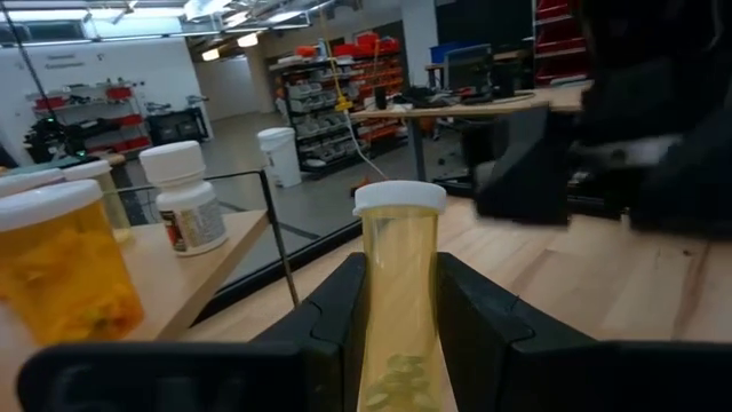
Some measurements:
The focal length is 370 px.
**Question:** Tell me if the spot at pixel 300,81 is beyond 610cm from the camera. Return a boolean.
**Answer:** False

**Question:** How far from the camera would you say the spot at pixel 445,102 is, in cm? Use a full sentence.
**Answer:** The distance between the lens and the spot at pixel 445,102 is 233.6cm.

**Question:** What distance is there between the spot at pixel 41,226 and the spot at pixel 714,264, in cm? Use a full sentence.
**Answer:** From the spot at pixel 41,226 to the spot at pixel 714,264 it is 53.2cm.

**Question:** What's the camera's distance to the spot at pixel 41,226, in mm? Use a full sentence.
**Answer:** The spot at pixel 41,226 appears at a camera distance of 134mm.

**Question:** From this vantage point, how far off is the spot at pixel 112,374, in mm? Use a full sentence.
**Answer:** Seen from the camera, the spot at pixel 112,374 lies at a depth of 33mm.

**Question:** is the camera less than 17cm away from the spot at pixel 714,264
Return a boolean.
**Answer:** False

